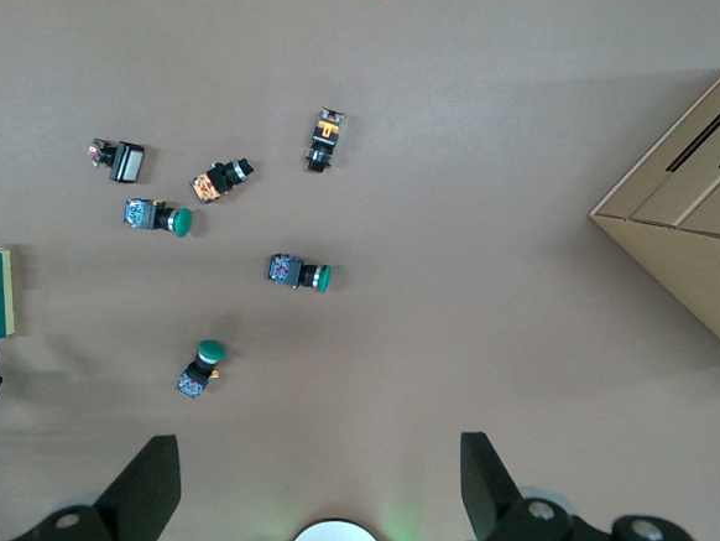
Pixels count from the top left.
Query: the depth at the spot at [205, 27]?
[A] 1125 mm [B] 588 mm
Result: B
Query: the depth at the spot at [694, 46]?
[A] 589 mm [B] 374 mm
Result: A
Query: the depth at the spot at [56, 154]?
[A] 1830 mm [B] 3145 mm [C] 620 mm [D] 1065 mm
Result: C
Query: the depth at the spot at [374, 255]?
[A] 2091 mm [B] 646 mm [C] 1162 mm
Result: B
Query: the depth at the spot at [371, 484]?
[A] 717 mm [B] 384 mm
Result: A
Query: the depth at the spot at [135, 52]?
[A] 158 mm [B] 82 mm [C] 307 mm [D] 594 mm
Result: D
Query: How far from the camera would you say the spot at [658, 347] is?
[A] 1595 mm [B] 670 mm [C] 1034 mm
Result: B
